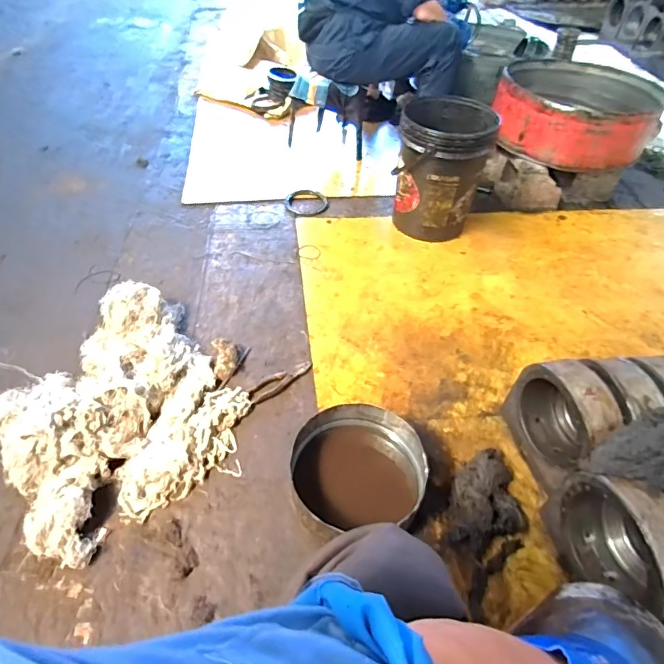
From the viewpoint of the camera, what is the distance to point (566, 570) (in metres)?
0.86

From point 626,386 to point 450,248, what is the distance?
32.92 inches

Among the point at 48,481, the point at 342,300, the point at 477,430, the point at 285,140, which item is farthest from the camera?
the point at 285,140

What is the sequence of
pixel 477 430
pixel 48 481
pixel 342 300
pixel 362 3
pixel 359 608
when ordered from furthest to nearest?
1. pixel 362 3
2. pixel 342 300
3. pixel 477 430
4. pixel 48 481
5. pixel 359 608

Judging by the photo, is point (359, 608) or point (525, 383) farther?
point (525, 383)

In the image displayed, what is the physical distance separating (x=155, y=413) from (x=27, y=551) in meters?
0.34

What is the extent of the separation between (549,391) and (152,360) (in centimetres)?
95.4

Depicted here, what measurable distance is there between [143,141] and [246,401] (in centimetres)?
164.7

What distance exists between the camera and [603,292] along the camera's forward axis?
152.2cm

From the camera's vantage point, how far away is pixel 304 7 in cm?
172.6

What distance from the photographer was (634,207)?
191.6cm

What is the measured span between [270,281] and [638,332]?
1.13 m

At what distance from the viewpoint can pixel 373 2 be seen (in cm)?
164.6

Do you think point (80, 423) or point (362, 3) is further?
point (362, 3)

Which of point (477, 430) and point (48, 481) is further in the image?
point (477, 430)

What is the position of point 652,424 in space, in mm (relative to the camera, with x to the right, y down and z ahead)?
(580, 167, 799)

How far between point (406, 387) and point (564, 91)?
1597 mm

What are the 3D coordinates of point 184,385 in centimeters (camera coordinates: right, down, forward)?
(-36.1, 13.1, 108.3)

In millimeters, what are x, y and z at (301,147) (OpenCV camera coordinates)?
(-148, -906, 2170)

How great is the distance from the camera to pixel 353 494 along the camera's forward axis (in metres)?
0.97

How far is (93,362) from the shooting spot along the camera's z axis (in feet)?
3.68

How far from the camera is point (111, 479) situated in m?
0.94

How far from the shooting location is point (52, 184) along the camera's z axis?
1.82 metres
